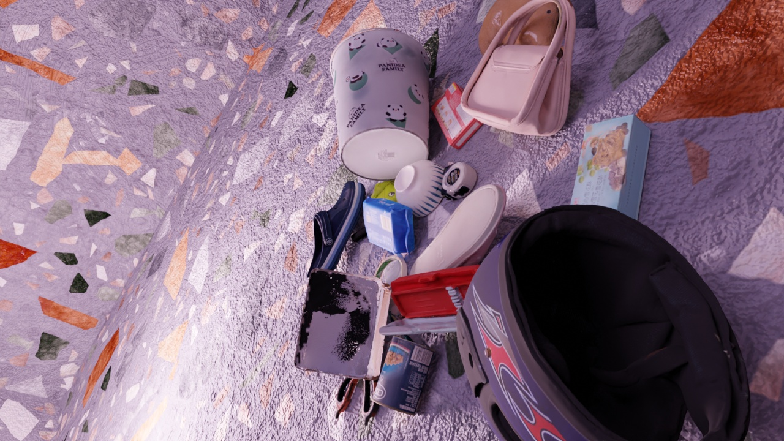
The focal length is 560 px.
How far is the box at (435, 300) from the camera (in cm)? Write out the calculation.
Opposite edges: (380, 333), (479, 266)
True size ≈ 19.0 cm
Size in the image = √((479 - 380)² + (333 - 266)²) = 120 px
Distance = focal length · true size / size in the image = 560 · 19.0 / 120 = 88.7 cm
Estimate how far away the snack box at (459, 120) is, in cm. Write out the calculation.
Opposite edges: (454, 82), (458, 149)
True size ≈ 13.6 cm
Size in the image = √((458 - 454)² + (149 - 82)²) = 67 px
Distance = focal length · true size / size in the image = 560 · 13.6 / 67 = 113.7 cm
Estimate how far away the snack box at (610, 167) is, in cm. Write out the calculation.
Opposite edges: (631, 114), (612, 209)
True size ≈ 13.2 cm
Size in the image = √((631 - 612)² + (209 - 114)²) = 97 px
Distance = focal length · true size / size in the image = 560 · 13.2 / 97 = 76.2 cm
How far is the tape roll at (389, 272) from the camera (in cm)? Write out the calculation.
Opposite edges: (377, 278), (405, 260)
True size ≈ 6.3 cm
Size in the image = √((405 - 377)² + (278 - 260)²) = 33 px
Distance = focal length · true size / size in the image = 560 · 6.3 / 33 = 106.9 cm
